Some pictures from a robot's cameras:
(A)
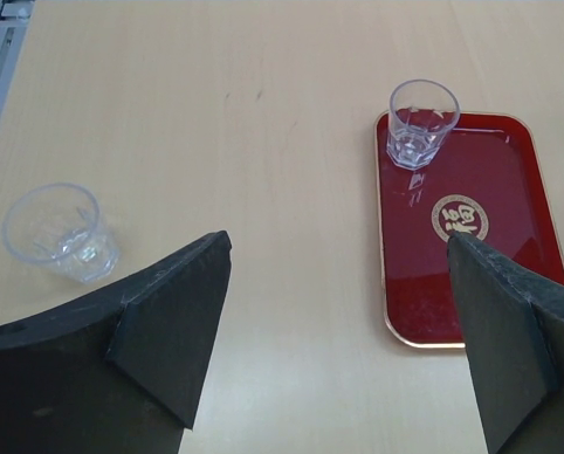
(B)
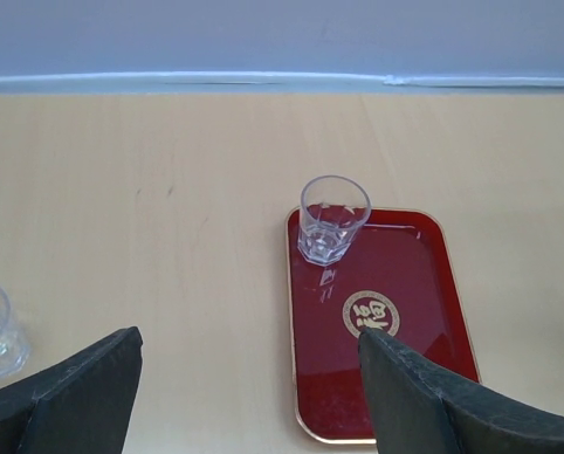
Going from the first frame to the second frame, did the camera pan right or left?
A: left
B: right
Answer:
B
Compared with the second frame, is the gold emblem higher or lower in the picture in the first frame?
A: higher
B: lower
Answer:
A
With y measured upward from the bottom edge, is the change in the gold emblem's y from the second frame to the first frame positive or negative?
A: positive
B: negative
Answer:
A
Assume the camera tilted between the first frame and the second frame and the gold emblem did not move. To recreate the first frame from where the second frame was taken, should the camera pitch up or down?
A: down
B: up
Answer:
A
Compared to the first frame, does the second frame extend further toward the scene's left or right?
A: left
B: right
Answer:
B
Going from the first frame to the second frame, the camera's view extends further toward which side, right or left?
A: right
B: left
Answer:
A
